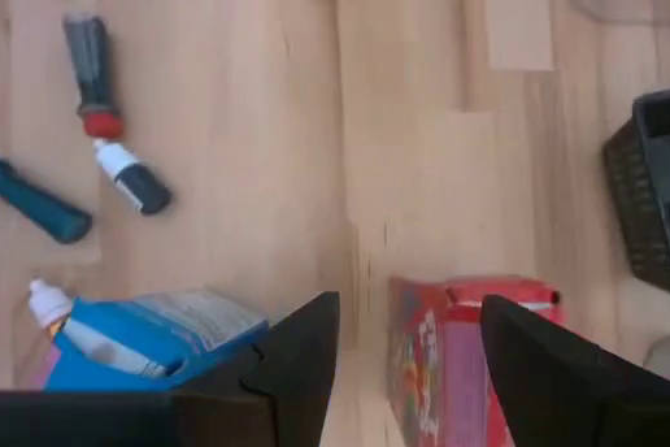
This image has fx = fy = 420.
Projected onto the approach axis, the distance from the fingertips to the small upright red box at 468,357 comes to 6 millimetres.
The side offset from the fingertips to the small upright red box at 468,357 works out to 15 millimetres to the right.
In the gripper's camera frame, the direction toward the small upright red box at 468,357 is down.
